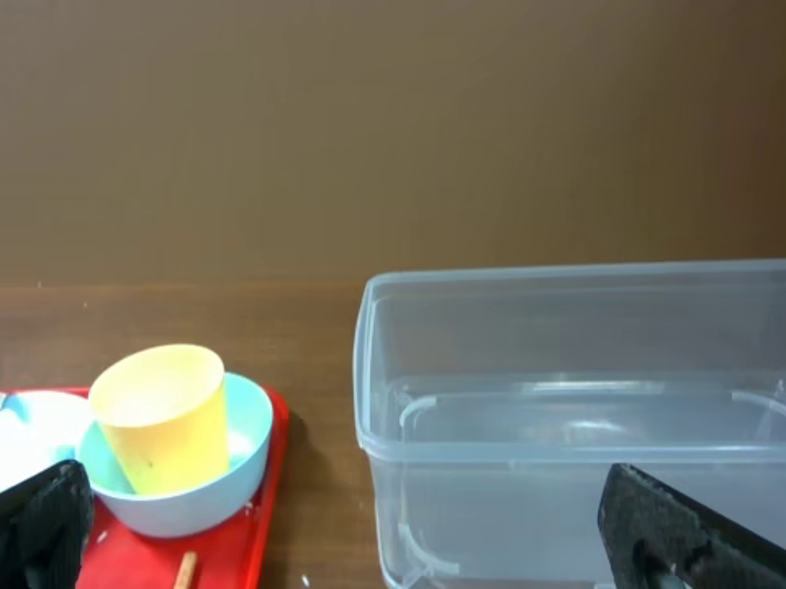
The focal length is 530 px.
> Looking at this image, is the cup to the left of the gripper?
(A) Yes (B) No
(A)
> Does moving the gripper forward 4.8 inches result in the fingertips passing the cup?
(A) Yes (B) No
(B)
